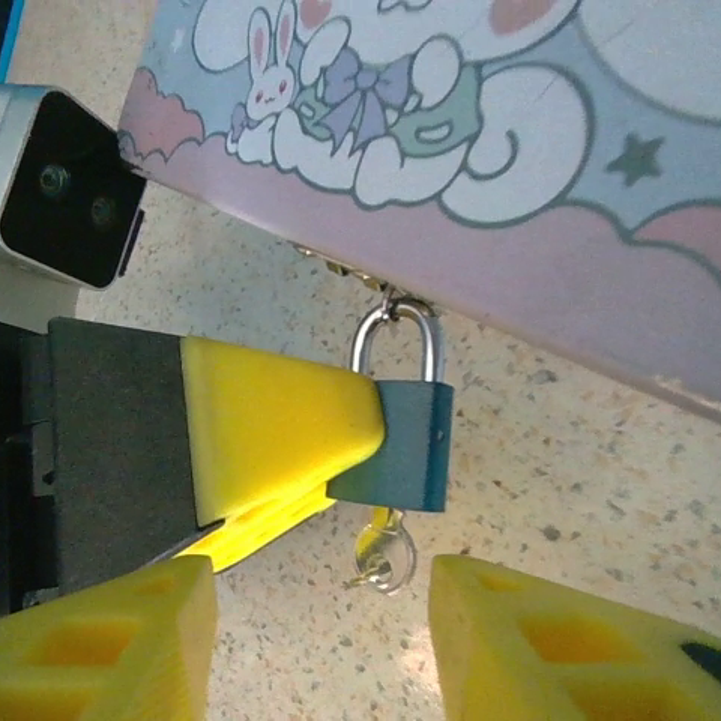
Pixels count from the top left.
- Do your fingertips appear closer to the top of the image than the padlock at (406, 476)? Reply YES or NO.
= NO.
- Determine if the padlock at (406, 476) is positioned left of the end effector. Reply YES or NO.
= NO.
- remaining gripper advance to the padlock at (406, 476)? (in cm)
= 2.7
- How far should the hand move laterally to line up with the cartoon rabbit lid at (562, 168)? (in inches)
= right: 1.1
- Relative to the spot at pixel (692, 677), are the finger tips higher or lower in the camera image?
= Higher.
